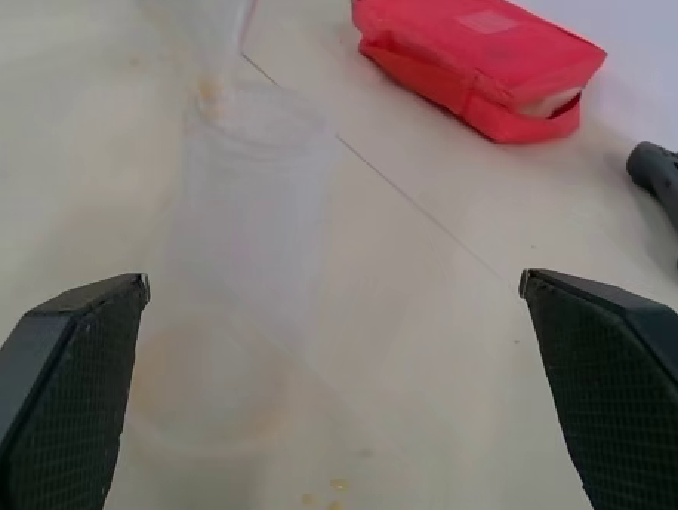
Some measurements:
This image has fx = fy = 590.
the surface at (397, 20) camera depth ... 62.4 cm.
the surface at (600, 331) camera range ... 8.0 cm.
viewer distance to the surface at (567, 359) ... 8.9 cm.
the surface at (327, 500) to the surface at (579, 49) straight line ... 59.5 cm.
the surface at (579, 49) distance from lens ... 65.9 cm.
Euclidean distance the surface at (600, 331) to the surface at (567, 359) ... 1.1 cm.
